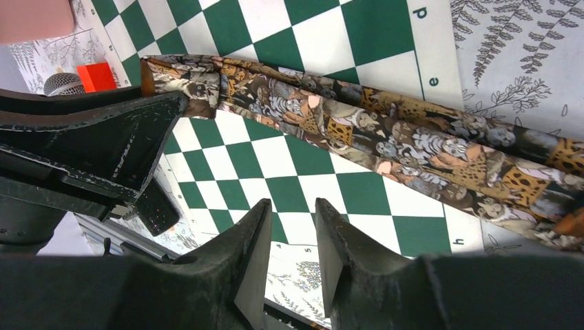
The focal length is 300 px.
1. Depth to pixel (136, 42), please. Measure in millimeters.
It's about 295 mm away.
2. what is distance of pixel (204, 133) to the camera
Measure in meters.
Roughly 0.299 m.
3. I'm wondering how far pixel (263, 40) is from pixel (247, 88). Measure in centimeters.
Best guess: 3.6 cm.
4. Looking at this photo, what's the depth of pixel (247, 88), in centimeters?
It's 22.6 cm away.
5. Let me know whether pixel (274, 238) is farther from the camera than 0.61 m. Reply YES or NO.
NO
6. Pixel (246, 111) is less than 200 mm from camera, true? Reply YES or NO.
NO
